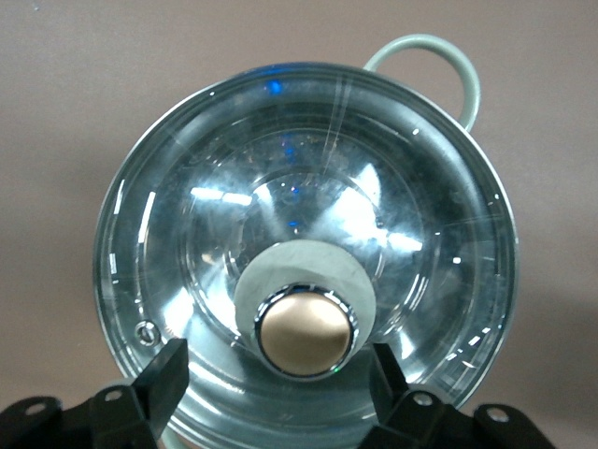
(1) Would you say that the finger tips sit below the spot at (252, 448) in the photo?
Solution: no
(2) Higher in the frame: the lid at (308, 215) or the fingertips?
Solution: the lid at (308, 215)
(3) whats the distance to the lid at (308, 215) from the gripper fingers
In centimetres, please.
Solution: 9.3
